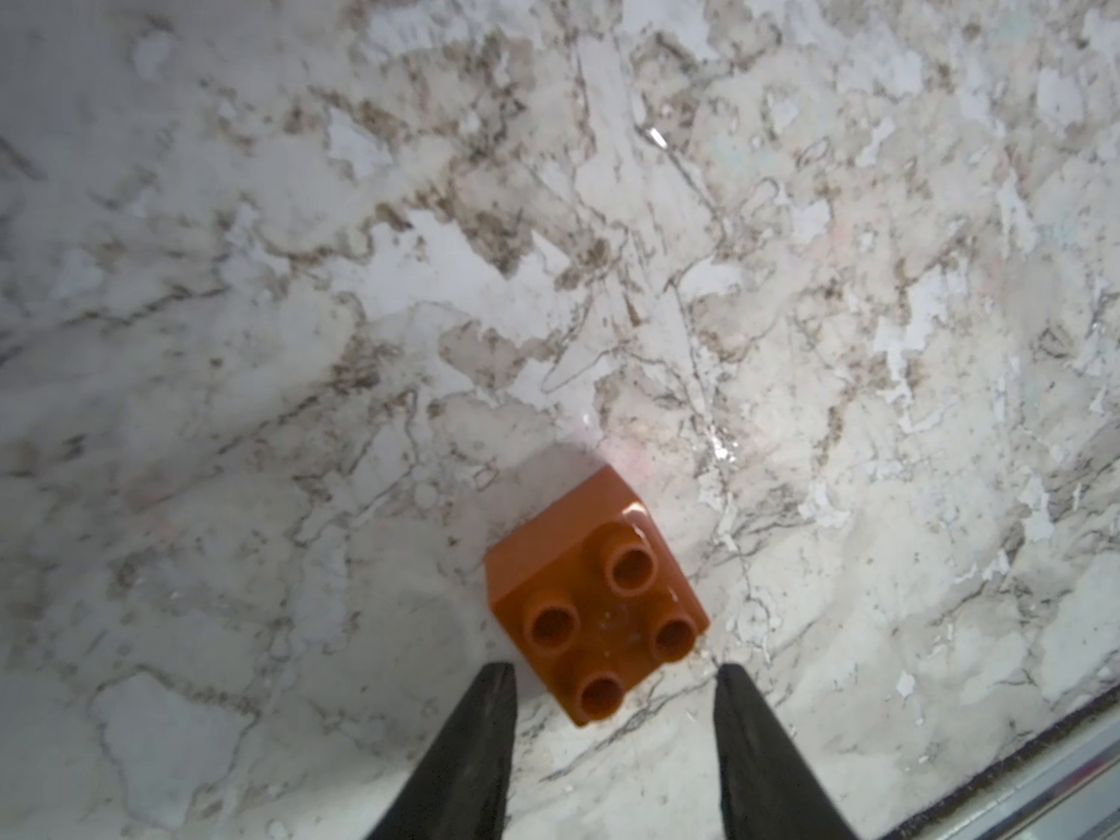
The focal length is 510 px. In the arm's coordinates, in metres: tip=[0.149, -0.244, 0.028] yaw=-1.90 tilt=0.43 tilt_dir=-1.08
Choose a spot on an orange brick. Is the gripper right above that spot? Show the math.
Orange brick: pixel (598, 600)
Spot straight below the gripper: (606, 684)
Gap right in the image ≈ -0.001 m
Gap up in the image ≈ 0.016 m
Image right, in the arm's axes = (cos(yaw), sin(yaw)) = (cos(-1.90), sin(-1.90)) = (-0.323, -0.946)
Image up, in the arm's axes = (-sin(yaw), cos(yaw)) = (0.946, -0.323)
Move = gap right × image right + gap up × image up = -0.001 × (-0.323, -0.946) + 0.016 × (0.946, -0.323) = (0.015, -0.004) m
Target = tip + move = (0.149, -0.244) + (0.015, -0.004) = (0.164, -0.248) m
Distance to move = √(0.015² + (-0.004)²) = 0.016 m
Lined up (within 0.02 m)? 0.016 < 0.02, so yes
